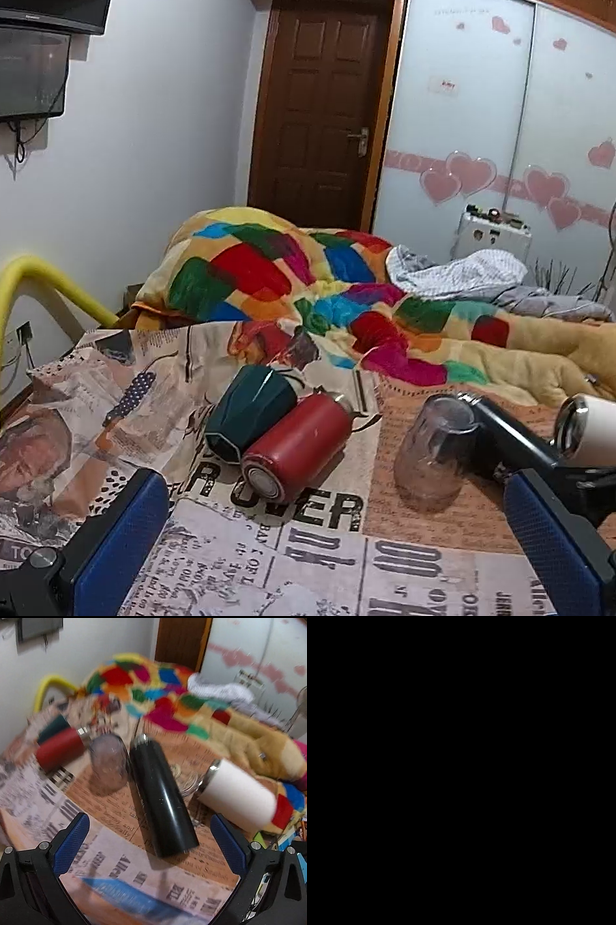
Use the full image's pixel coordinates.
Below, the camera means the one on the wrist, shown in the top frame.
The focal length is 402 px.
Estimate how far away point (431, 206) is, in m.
2.062
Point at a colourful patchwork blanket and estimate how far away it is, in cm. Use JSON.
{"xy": [335, 291], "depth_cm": 97.7}
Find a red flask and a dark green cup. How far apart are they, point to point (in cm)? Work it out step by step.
Red flask: pixel (292, 454), depth ~ 33.4 cm
Dark green cup: pixel (248, 413), depth ~ 36.4 cm
Difference across the image ~ 5.4 cm
Depth difference = 36.4 - 33.4 = 3.0 cm
Straight-line distance = sqrt(difference across the image**2 + depth difference**2) = sqrt(5.4**2 + 3.0**2) = 6.2 cm
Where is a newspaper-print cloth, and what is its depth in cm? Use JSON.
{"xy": [309, 564], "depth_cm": 29.5}
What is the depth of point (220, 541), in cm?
30.2
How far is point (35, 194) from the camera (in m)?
0.950
